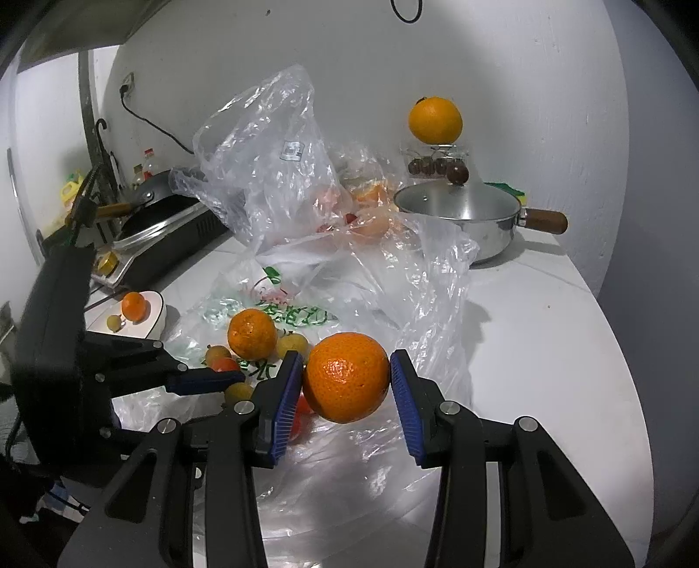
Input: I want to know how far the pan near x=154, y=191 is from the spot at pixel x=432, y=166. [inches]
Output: 23.1 in.
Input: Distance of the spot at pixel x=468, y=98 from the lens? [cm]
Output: 41.1 cm.
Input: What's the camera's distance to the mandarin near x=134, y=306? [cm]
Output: 27.8 cm.
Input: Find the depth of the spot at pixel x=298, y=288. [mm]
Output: 252 mm.
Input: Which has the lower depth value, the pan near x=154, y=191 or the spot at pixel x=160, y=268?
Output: The spot at pixel x=160, y=268.
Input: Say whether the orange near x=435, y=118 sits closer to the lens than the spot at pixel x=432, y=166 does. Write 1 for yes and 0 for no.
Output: 1
